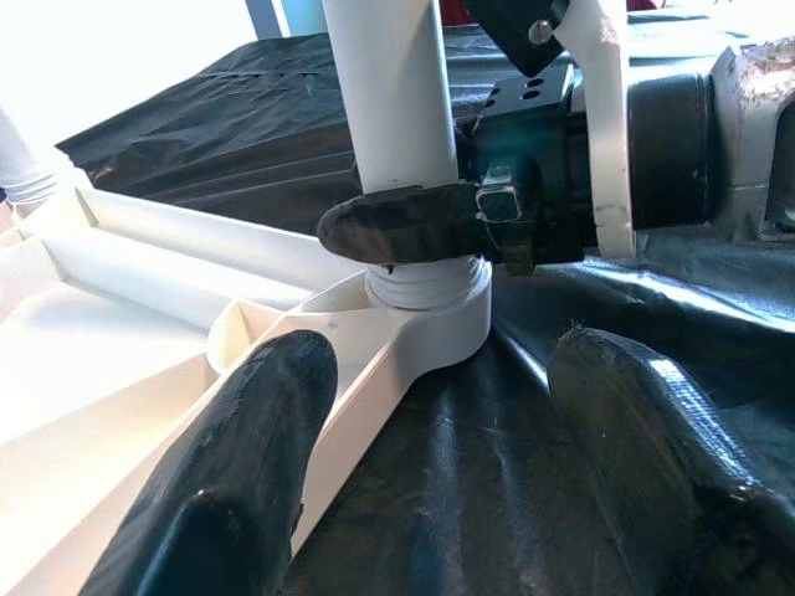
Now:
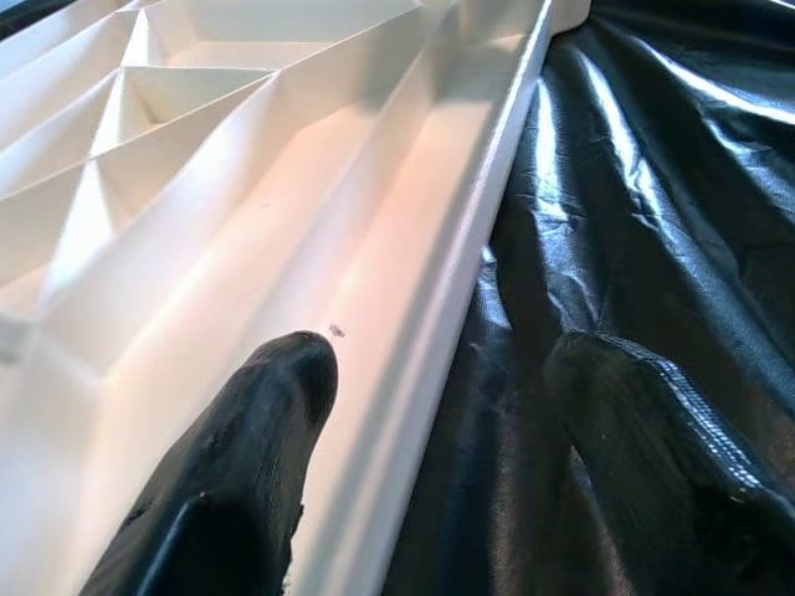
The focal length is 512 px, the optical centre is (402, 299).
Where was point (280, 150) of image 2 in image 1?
hidden
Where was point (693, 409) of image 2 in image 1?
on the gripper
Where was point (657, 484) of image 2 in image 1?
on the gripper
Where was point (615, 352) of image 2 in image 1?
on the gripper
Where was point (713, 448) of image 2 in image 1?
on the gripper
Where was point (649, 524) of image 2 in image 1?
on the gripper
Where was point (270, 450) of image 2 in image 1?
on the gripper
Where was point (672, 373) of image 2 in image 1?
on the gripper
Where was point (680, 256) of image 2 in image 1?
hidden
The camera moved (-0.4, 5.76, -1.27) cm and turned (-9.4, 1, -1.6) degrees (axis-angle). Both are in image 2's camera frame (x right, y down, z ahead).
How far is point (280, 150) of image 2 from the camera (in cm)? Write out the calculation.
In image 1: hidden, so can't triangulate
Depth ≈ 22.1 cm
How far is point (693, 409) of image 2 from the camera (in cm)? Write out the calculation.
In image 1: it moves with the camera, so can't triangulate
Depth ≈ 6.7 cm
